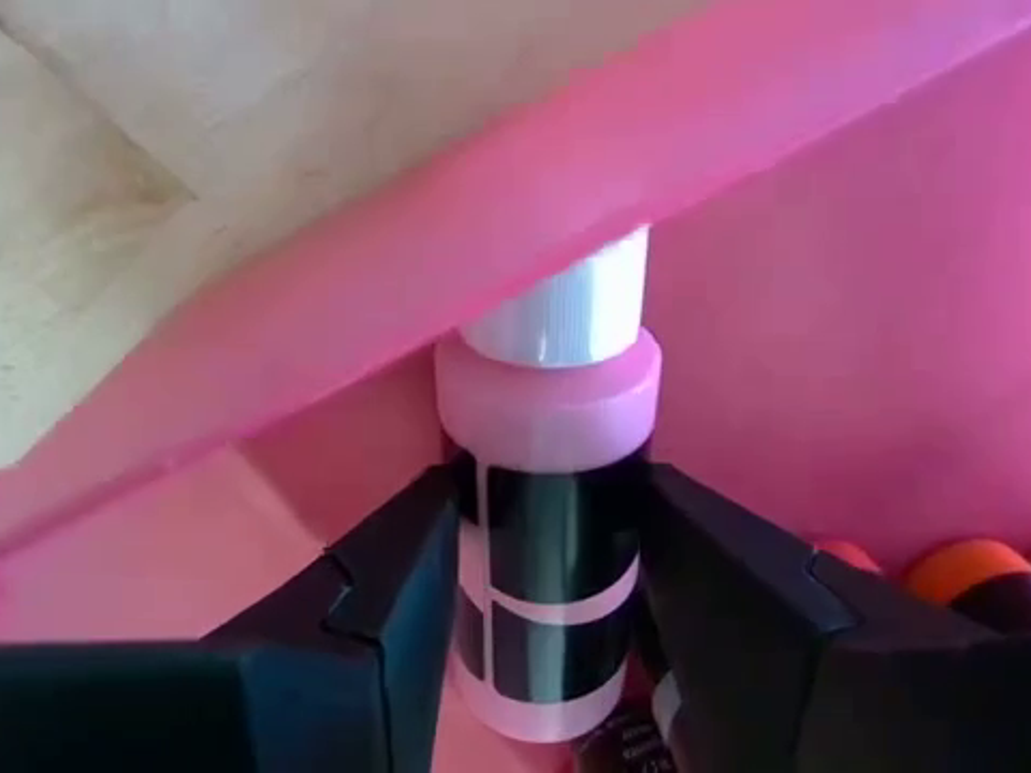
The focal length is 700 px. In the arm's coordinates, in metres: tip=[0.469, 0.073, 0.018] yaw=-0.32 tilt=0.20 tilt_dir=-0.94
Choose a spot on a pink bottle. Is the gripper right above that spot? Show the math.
Pink bottle: pixel (550, 527)
Spot straight below the gripper: (563, 501)
Error right in the image ≈ -0.006 m
Error up in the image ≈ 0.005 m (measured in the arm's xy plane; from this camera angle, the point appears below the landing spot)
Image right, in the arm's axes = (cos(yaw), sin(yaw)) = (cos(-0.32), sin(-0.32)) = (0.949, -0.315)
Image up, in the arm's axes = (-sin(yaw), cos(yaw)) = (0.315, 0.949)
Move = error right × image right + error up × image up = -0.006 × (0.949, -0.315) + 0.005 × (0.315, 0.949) = (-0.004, 0.007) m
New position = tip + move = (0.469, 0.073) + (-0.004, 0.007) = (0.465, 0.080) m
Distance to move = √((-0.004)² + 0.007²) = 0.008 m
Lined up (within 0.02 m)? 0.008 < 0.02, so yes
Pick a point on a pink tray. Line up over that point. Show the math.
Pink tray: pixel (928, 280)
Spot straight below the gripper: (563, 501)
Error right in the image ≈ 0.073 m
Error up in the image ≈ 0.024 m
Image right, in the arm's axes = (cos(yaw), sin(yaw)) = (cos(-0.32), sin(-0.32)) = (0.949, -0.315)
Image up, in the arm's axes = (-sin(yaw), cos(yaw)) = (0.315, 0.949)
Move = error right × image right + error up × image up = 0.073 × (0.949, -0.315) + 0.024 × (0.315, 0.949) = (0.077, 0.000) m
New position = tip + move = (0.469, 0.073) + (0.077, 0.000) = (0.546, 0.073) m
Distance to move = √(0.077² + 0.000²) = 0.077 m
Lined up before the move (within 0.02 m)? 0.077 ≥ 0.02, so no
